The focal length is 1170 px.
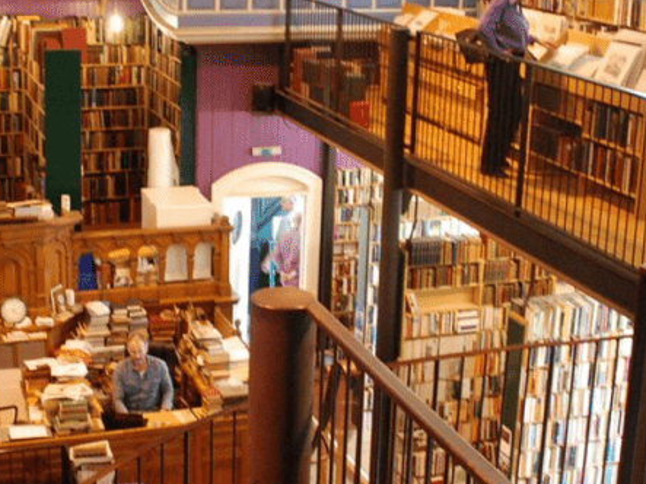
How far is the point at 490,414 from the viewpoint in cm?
990

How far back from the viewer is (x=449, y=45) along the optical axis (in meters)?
9.02

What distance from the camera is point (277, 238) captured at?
1265 cm

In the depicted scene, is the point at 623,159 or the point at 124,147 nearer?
the point at 623,159

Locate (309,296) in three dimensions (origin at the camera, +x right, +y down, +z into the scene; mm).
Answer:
(-33, 132, 2852)

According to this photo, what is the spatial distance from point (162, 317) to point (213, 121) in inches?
93.1

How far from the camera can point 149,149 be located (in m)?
11.7

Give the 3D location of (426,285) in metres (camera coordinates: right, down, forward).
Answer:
(0.92, 0.38, 10.54)

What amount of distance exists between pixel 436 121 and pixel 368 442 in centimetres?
284

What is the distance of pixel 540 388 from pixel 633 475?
5176 mm

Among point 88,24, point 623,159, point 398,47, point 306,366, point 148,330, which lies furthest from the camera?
point 88,24

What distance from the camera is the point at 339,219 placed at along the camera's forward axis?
1233 cm

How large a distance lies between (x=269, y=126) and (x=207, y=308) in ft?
7.63

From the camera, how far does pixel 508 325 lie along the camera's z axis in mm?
9403

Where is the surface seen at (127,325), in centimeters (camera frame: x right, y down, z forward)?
(-169, 72, 1010)

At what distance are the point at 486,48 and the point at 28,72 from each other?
652cm

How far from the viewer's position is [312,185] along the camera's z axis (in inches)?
485

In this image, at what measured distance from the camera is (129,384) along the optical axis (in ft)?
28.9

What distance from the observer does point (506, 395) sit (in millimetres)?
8990

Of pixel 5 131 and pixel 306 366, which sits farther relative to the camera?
pixel 5 131

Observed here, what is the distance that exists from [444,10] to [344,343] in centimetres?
808

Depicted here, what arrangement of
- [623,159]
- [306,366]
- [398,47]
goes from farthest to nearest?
[398,47], [623,159], [306,366]

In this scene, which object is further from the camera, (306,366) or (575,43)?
(575,43)
